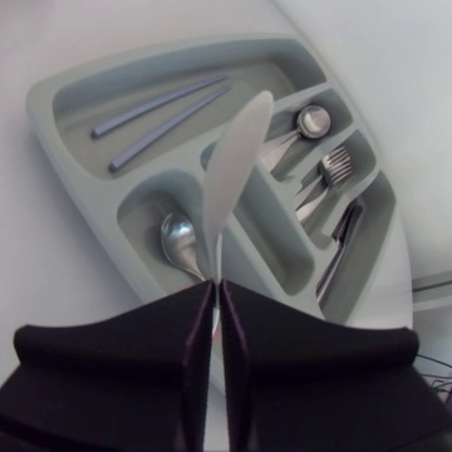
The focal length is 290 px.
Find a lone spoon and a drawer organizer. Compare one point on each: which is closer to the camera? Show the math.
Lone spoon: at (180, 239), depth: about 18.5 cm
Drawer organizer: at (47, 97), depth: about 13.8 cm
Compare the depths: 13.8 < 18.5
Closer to the camera: drawer organizer
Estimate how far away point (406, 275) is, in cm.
45.6
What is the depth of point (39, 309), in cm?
13.4
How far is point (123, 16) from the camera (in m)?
0.239
